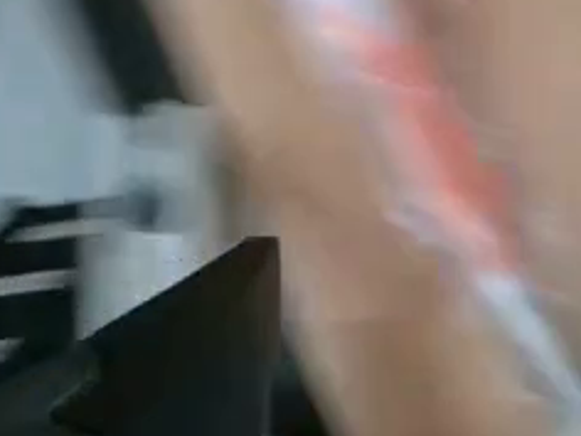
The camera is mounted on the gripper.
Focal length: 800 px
### Give me the range from the camera to pixel (x=134, y=422).
(1) 7 cm (2) 17 cm (3) 27 cm (4) 11 cm
(1) 7 cm

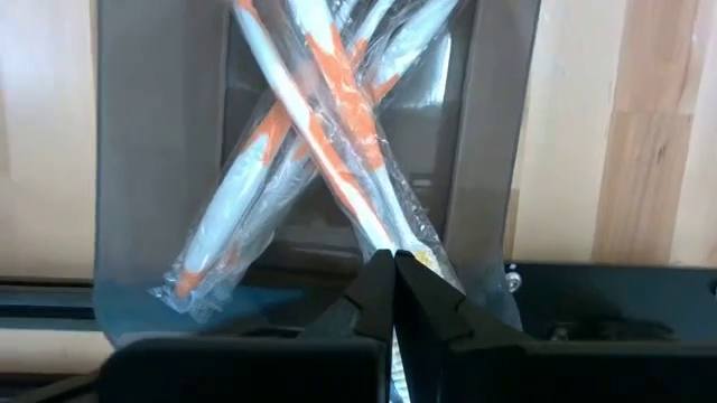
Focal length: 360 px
### Give me the range from the camera to pixel (x=369, y=346).
(1) 9 cm (2) 3 cm (3) 6 cm
(2) 3 cm

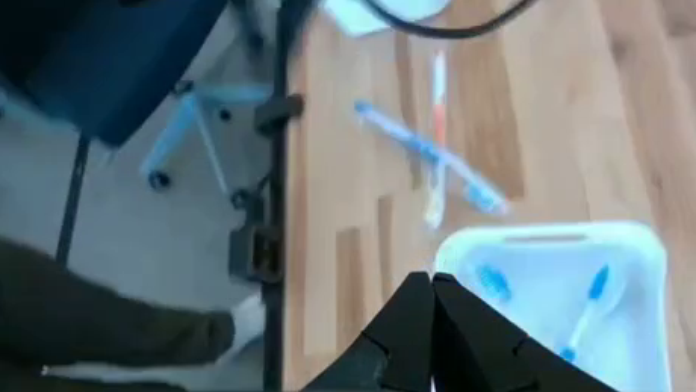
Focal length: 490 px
### Give me the range from the camera to pixel (x=80, y=152).
(1) 47 cm (2) 455 cm (3) 213 cm (4) 100 cm
(3) 213 cm

